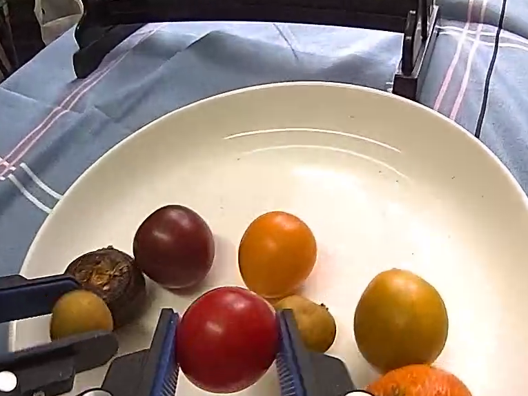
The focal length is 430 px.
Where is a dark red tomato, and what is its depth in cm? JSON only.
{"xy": [174, 245], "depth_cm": 19.1}
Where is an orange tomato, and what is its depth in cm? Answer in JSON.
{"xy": [277, 252], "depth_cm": 18.0}
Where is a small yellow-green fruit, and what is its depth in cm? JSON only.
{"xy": [81, 314], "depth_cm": 15.3}
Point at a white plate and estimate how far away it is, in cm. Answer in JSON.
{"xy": [432, 159], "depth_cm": 20.8}
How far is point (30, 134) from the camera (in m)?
0.367
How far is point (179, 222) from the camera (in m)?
0.194
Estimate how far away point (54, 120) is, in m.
0.371
